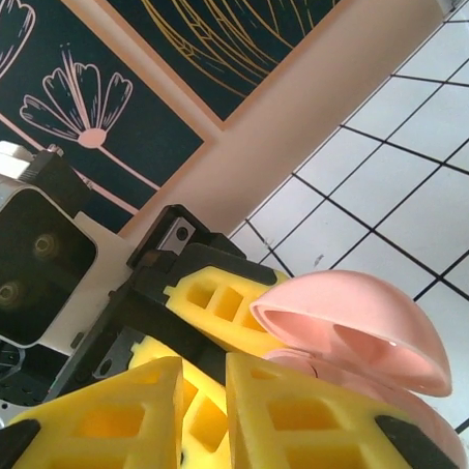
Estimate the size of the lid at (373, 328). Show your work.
Actual size ≈ 3.7 cm
Edge pixels: (271, 289), (446, 356)
Apparent size = sqrt((446 - 271)^2 + (356 - 289)^2) = 187 px
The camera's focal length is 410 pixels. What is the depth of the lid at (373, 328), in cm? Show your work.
Depth = focal length * actual size / apparent size = 410 * 3.7 / 187 = 8.1 cm
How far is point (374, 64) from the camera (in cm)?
66.3
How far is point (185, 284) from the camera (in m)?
0.138
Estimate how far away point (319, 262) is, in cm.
47.6
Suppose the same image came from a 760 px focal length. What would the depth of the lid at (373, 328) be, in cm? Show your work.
Depth = focal length * actual size / apparent size = 760 * 3.7 / 187 = 15.0 cm
